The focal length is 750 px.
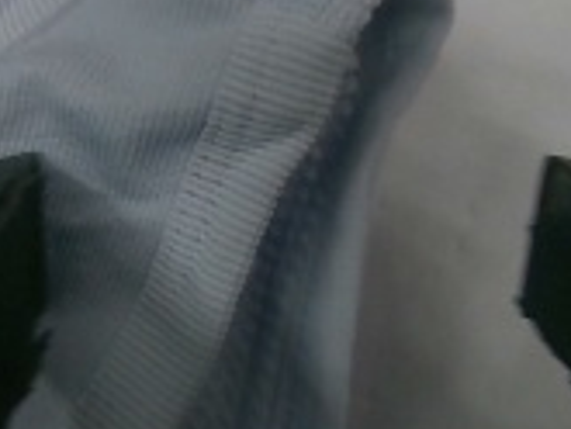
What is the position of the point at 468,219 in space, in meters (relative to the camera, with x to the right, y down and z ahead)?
(0.032, 0.001, 0.135)

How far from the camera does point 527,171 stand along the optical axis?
138 millimetres

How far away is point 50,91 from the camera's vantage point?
0.418ft

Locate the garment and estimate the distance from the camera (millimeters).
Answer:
[171, 150], 116 millimeters

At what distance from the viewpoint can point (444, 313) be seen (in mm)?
130

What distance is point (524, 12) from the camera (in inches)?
5.85

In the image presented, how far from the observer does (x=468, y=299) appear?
0.429ft

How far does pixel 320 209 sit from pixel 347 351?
23 mm

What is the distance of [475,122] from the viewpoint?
5.56 inches

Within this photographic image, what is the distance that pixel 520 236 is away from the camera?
13.4 centimetres

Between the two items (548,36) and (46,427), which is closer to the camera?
(46,427)

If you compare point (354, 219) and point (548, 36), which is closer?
point (354, 219)

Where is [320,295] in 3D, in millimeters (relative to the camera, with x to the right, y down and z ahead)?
(5, 12, 115)

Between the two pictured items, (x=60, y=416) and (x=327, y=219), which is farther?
(x=327, y=219)

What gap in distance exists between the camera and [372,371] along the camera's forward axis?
0.123 m

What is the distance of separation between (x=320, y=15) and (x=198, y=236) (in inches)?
1.46

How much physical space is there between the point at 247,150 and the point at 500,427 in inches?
2.32
